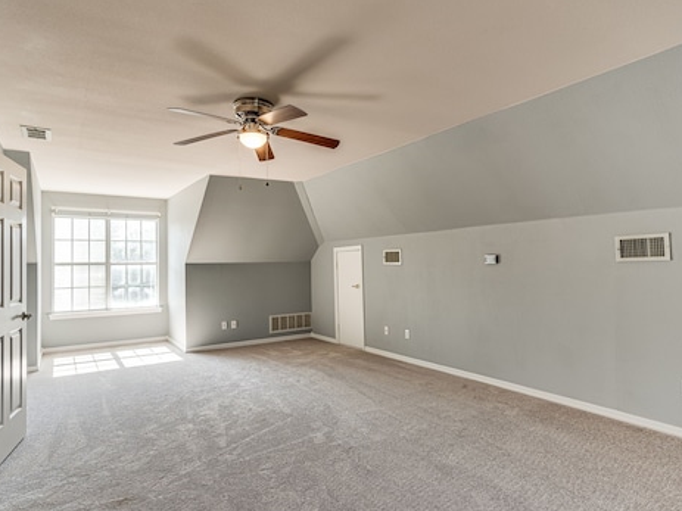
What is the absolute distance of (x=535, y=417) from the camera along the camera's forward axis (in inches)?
148

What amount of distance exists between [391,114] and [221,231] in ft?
12.5

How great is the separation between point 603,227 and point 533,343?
1314 millimetres

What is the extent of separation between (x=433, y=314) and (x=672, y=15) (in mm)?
3857

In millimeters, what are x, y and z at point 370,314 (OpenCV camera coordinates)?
(454, 921, 6572)

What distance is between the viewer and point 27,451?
3.15 metres

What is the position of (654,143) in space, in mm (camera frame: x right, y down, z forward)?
(2272, -806, 3158)

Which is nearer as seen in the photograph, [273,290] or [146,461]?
[146,461]

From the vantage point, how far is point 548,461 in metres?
2.92

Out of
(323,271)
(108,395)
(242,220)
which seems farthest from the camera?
(323,271)

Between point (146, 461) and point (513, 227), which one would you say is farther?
point (513, 227)

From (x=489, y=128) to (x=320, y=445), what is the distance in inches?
118

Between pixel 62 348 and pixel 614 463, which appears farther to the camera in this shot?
pixel 62 348

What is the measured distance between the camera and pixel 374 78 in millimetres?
2843

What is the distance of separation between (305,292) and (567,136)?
541 centimetres

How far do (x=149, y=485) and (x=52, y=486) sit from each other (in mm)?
621

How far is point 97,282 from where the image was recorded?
707 centimetres

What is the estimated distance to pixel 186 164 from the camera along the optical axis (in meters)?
4.96

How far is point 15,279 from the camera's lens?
128 inches

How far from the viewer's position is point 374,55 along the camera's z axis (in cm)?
254

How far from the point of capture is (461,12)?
6.98 feet

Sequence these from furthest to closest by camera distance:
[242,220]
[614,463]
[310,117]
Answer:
[242,220]
[310,117]
[614,463]

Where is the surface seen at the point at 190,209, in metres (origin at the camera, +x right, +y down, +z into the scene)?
(-2.24, -0.67, 6.32)
